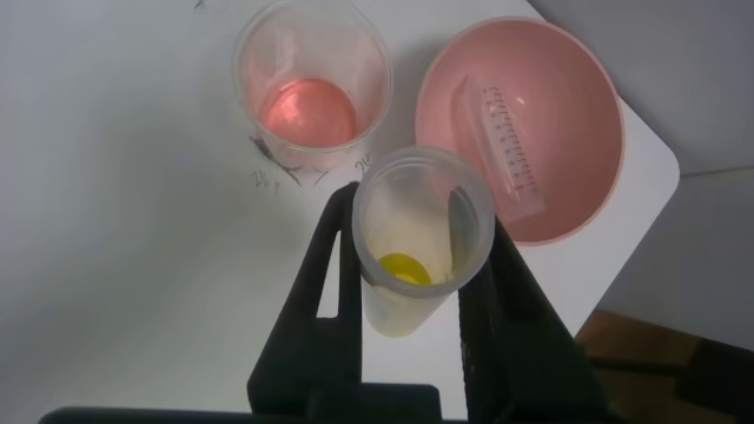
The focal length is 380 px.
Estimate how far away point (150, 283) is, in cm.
26.8
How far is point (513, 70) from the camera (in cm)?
28.3
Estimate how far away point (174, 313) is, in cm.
27.1
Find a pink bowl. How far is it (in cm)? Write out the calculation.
Position in the image: (520, 52)
Edges: (449, 44), (606, 200)
Size in the image = √((606 - 449)² + (200 - 44)²) = 221 px
Actual size ≈ 14.7 cm
Depth = focal length × actual size / size in the image = 380 × 14.7 / 221 = 25.3 cm
